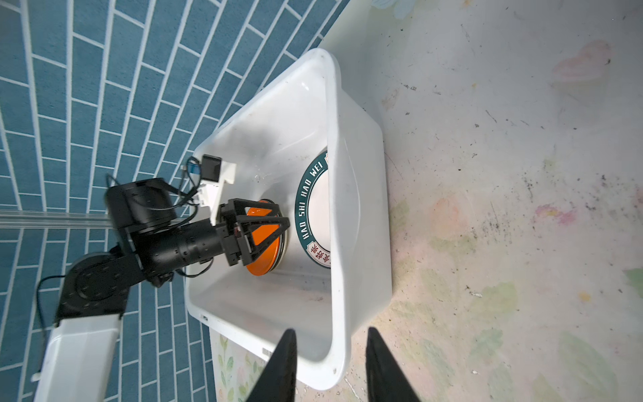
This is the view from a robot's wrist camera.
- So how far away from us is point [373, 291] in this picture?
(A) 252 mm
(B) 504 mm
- A
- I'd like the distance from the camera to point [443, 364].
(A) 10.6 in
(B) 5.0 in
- A
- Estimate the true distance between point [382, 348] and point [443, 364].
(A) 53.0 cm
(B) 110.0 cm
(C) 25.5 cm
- C
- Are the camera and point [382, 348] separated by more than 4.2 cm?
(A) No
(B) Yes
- B
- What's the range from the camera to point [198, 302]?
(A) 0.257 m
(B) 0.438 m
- B
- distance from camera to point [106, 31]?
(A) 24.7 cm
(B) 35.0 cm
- B
